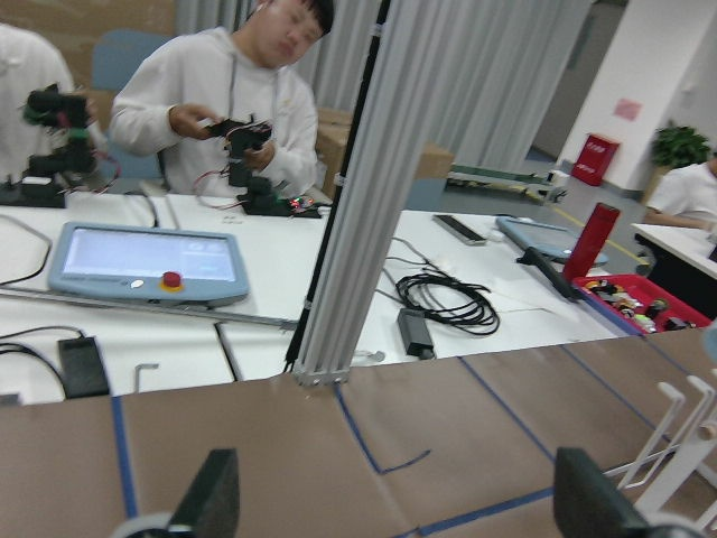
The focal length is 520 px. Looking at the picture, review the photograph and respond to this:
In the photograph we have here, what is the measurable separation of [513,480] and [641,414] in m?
0.324

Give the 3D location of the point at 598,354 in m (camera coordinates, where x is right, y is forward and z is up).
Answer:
(0.428, 0.937, -0.151)

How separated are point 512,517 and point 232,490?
520mm

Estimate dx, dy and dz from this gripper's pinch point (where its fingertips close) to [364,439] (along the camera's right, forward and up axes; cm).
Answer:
(-0.9, 44.2, -13.8)

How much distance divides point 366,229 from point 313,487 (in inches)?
10.61

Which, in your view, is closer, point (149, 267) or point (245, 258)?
point (149, 267)

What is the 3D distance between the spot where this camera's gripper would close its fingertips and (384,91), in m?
0.375

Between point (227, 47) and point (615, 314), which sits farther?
point (227, 47)

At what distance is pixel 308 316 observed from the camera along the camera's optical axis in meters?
0.616

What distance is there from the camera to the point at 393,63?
45.5cm

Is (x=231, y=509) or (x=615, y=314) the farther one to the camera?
(x=615, y=314)

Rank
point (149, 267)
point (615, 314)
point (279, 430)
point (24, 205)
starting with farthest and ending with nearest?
point (615, 314)
point (24, 205)
point (149, 267)
point (279, 430)

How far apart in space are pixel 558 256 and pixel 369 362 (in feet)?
2.675

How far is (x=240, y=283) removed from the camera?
0.883 metres

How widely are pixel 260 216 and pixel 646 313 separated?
0.984 metres

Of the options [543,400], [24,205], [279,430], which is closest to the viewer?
[279,430]

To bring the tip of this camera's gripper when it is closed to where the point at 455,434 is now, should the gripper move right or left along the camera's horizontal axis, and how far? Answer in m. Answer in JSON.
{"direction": "right", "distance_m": 0.106}

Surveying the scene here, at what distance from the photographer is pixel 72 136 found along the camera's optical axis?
38.51 inches

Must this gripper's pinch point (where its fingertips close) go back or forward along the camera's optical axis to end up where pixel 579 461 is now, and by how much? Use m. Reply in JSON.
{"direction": "back", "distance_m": 0.027}

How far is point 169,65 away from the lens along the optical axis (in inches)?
56.01

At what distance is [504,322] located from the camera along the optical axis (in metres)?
1.103

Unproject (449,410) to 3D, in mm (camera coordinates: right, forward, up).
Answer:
(118, 691, -185)

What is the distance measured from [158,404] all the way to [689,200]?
2.674 m

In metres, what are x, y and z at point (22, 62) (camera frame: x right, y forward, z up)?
(-0.753, 1.151, 0.466)

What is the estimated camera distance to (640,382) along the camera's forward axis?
89.2 cm

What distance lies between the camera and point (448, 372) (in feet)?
2.496

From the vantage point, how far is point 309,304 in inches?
24.04
